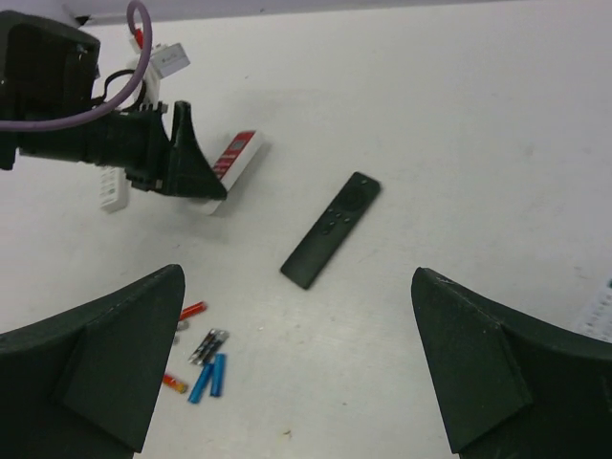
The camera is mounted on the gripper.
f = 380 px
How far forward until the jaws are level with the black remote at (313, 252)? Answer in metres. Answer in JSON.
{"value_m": 0.162}
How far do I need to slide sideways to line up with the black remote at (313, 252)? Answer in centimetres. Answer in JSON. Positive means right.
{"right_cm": 1.3}
